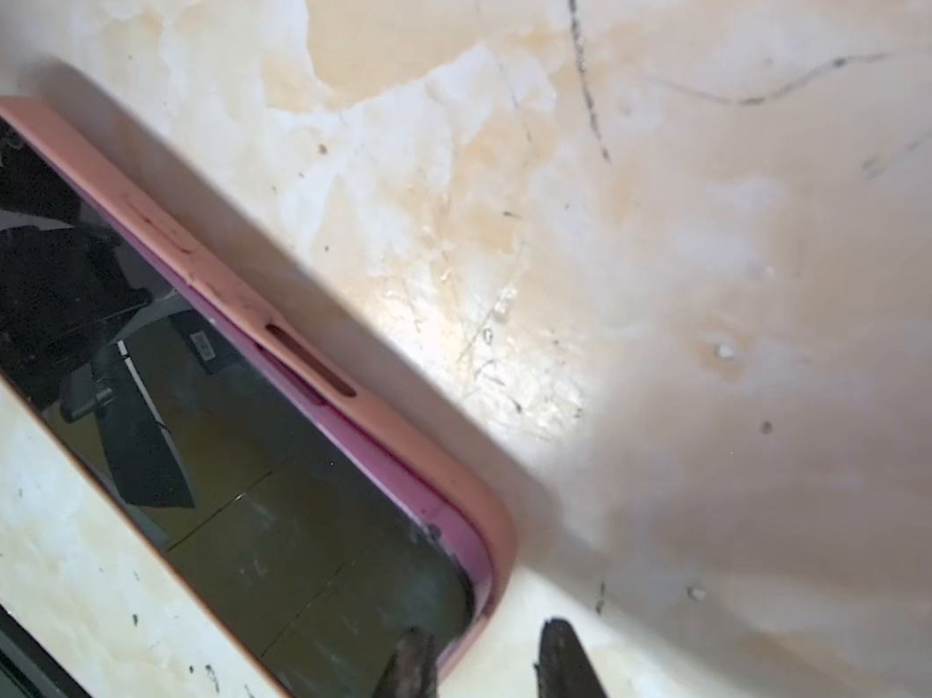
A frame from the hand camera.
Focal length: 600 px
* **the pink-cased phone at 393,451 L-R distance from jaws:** 1.5 cm to the left
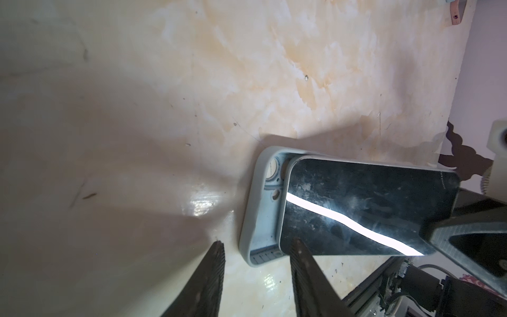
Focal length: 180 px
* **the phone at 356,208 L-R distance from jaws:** 7.5 cm to the right
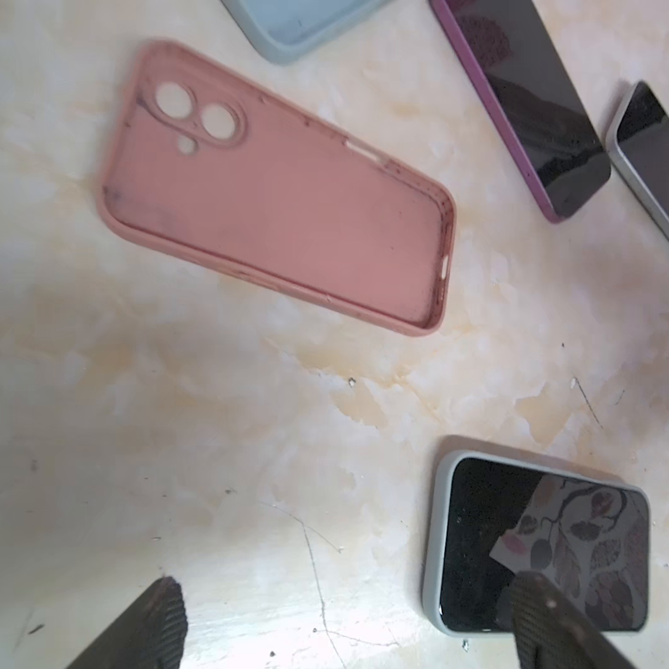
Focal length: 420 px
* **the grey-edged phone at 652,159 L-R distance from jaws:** 21.8 cm to the right
